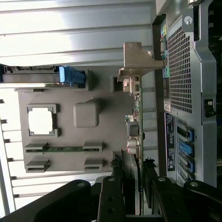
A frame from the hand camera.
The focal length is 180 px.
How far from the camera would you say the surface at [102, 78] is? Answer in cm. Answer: 35.1 cm.
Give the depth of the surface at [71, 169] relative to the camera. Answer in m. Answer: 0.374 m.
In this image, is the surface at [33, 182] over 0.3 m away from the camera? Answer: Yes.
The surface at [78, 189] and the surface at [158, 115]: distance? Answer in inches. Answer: 10.8 in.
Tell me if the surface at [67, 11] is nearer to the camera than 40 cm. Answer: Yes.
